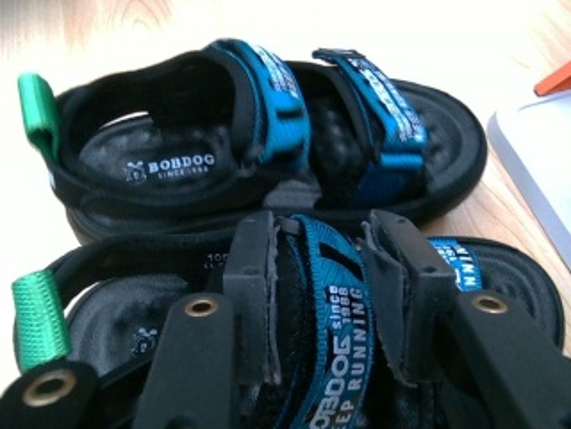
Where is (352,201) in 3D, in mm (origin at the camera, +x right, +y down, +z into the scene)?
(28, -6, 165)

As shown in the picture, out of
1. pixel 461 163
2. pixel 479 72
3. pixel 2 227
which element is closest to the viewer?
pixel 461 163

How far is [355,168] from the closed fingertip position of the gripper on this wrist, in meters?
0.050

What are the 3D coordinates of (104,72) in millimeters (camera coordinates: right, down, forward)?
(-109, -86, 234)

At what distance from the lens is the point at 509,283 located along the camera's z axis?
141mm

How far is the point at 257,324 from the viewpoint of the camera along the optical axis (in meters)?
0.070

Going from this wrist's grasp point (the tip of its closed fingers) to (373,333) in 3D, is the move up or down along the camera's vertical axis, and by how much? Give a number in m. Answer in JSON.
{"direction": "down", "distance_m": 0.019}

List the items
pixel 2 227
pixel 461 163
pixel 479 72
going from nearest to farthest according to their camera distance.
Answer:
pixel 461 163
pixel 2 227
pixel 479 72

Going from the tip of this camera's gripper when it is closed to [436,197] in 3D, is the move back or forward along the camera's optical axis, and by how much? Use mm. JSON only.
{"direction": "forward", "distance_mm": 53}

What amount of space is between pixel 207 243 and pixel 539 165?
0.583 ft

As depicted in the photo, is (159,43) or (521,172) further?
(159,43)

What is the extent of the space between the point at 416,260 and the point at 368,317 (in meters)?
0.019

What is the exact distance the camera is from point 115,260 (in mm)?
89

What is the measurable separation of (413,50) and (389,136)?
13.2 cm

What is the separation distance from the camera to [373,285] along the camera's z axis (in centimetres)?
8.6

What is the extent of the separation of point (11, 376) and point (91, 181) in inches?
4.12

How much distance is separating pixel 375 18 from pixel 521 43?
9.4 centimetres

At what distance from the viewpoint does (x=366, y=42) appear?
0.244m

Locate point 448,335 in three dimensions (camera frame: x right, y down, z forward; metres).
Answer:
(0.028, 0.021, 0.067)

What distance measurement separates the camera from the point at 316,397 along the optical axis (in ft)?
0.256

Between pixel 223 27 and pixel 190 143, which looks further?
pixel 223 27

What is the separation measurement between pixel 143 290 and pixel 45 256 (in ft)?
0.302

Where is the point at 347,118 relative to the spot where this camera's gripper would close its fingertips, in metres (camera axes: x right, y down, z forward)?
(0.016, -0.046, 0.048)

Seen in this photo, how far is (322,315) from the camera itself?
0.264 feet

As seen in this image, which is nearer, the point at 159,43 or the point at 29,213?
the point at 29,213

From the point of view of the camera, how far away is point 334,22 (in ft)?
0.823

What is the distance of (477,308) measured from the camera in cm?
6.4
